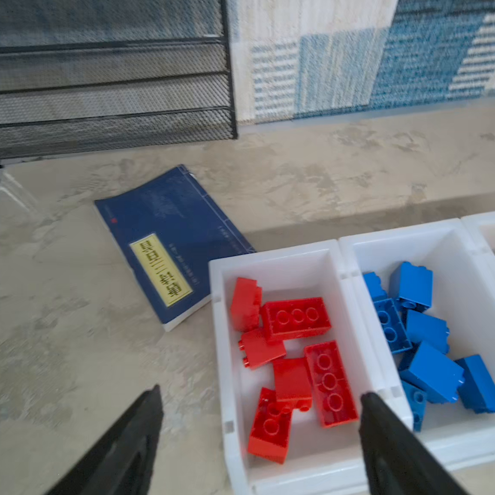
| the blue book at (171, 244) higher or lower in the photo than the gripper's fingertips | higher |
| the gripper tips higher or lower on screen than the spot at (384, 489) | higher |
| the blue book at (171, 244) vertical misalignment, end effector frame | down 65 mm |
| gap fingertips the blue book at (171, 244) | 273 mm |
